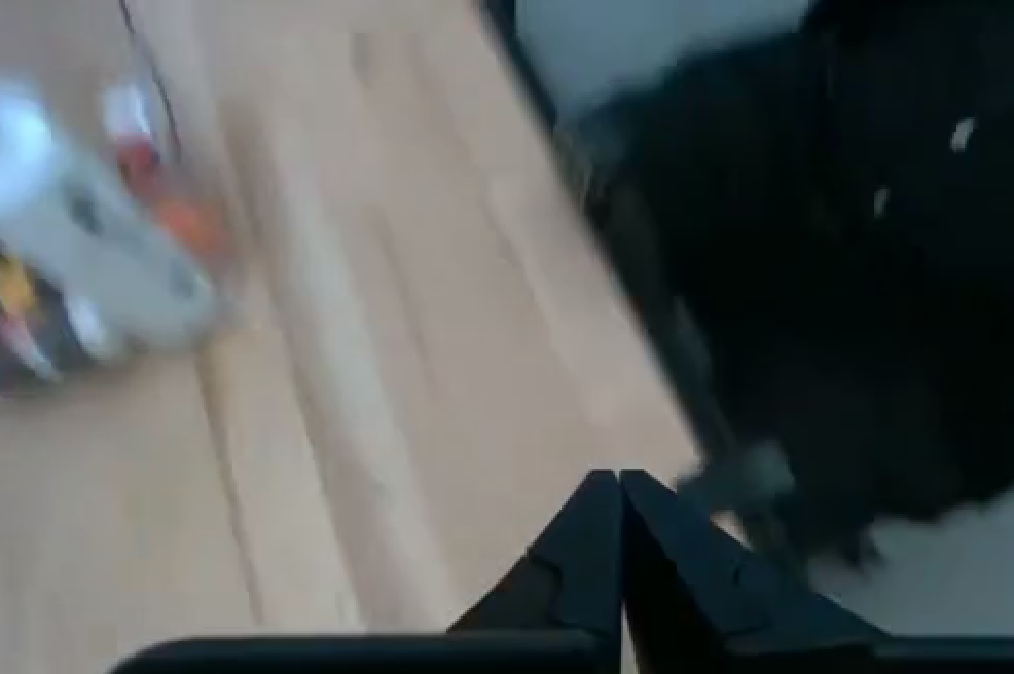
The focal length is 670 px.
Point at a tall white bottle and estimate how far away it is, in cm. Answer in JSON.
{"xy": [13, 181], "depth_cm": 23.2}
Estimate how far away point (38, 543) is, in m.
0.324
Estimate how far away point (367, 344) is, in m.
0.364
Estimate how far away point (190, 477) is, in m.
0.336
